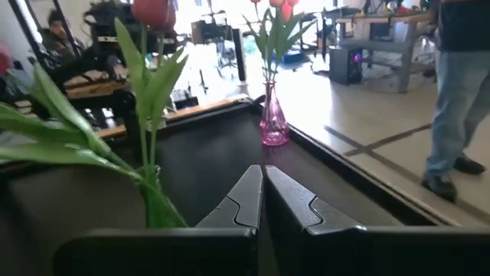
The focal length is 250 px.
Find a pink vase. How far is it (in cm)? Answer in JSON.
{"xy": [274, 126], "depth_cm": 57.8}
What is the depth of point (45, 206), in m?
0.535
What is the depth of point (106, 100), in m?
0.680
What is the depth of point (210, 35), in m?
3.745
